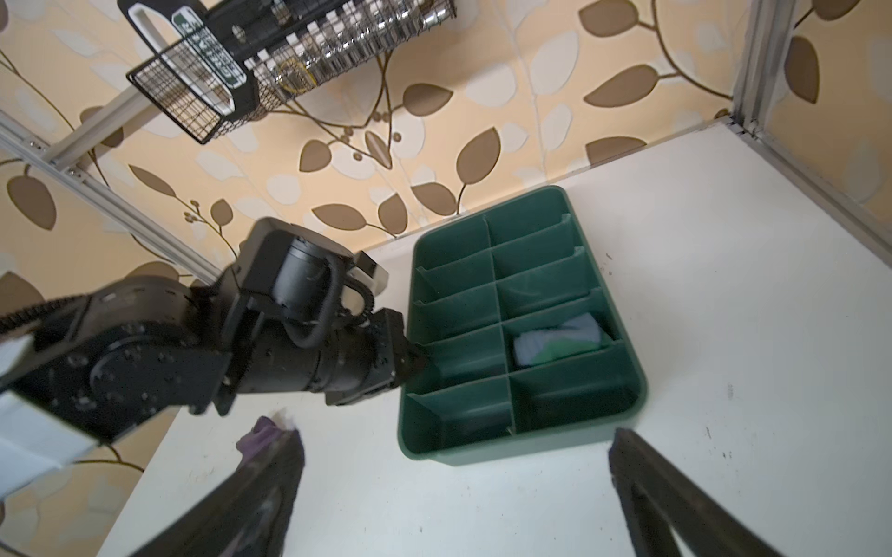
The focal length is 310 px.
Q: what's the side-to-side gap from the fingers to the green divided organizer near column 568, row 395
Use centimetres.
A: Lining my fingers up with the green divided organizer takes a sideways move of 12.3 cm to the right.
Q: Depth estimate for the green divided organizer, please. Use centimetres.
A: The scene depth at the green divided organizer is 33.6 cm.
